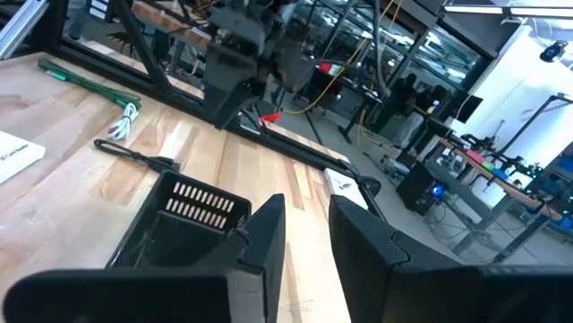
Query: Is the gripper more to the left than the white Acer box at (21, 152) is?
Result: No
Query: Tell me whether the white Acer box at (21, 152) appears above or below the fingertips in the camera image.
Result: Above
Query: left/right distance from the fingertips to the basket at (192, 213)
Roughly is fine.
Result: 12 centimetres left
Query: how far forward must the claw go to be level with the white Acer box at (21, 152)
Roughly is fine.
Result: About 19 centimetres
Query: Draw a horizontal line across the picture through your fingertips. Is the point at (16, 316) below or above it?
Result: Below
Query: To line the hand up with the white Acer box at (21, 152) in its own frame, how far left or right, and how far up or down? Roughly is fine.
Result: 29 centimetres left and 5 centimetres down
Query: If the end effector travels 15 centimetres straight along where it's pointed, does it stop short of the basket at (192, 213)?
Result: Yes
